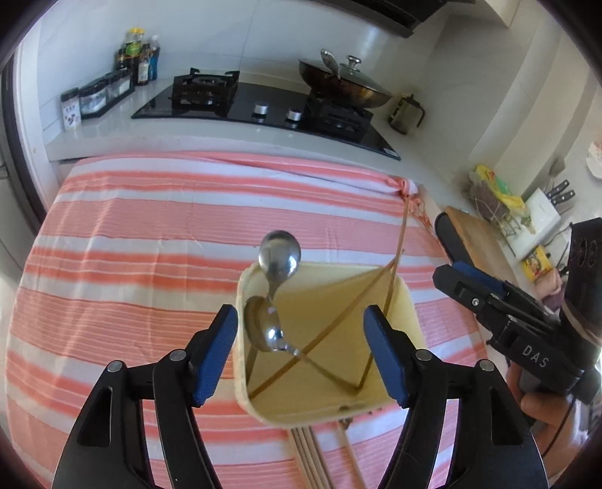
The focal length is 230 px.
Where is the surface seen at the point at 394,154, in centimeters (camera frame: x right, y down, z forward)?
(28.7, -28.2, 61.2)

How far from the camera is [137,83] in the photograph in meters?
0.527

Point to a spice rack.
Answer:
(102, 94)

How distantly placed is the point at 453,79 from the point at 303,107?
0.646 metres

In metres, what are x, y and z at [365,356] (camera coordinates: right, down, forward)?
(0.074, 0.119, 0.231)

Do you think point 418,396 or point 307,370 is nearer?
point 418,396

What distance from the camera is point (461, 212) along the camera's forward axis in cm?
50.2

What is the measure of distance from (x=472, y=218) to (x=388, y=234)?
309mm

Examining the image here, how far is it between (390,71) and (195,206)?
3.294ft

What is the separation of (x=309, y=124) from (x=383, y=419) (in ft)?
2.159

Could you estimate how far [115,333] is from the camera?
19.8 cm

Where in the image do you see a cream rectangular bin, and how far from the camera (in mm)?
(408, 312), 199 mm

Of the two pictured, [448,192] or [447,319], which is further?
[448,192]

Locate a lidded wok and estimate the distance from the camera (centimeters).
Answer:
[346, 85], 49.2 centimeters

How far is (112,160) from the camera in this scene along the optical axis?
1.108ft

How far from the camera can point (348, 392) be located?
0.212m

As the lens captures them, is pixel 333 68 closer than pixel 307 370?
No

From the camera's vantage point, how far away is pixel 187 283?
0.271 meters

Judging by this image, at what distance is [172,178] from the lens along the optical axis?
14.55 inches

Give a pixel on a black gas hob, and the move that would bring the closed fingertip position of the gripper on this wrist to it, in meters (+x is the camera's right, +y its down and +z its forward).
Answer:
(263, 109), offset (-0.086, -0.379, 0.365)

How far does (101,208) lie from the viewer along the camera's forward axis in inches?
11.23
